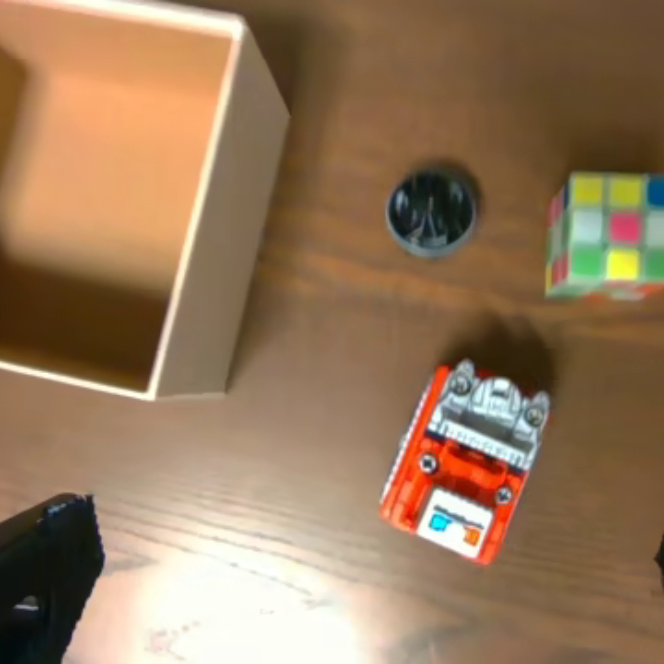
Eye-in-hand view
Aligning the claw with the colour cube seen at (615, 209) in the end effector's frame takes twelve centimetres to the right and zero centimetres up.
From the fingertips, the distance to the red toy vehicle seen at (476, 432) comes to twenty-one centimetres.
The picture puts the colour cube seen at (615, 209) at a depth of thirty-one centimetres.
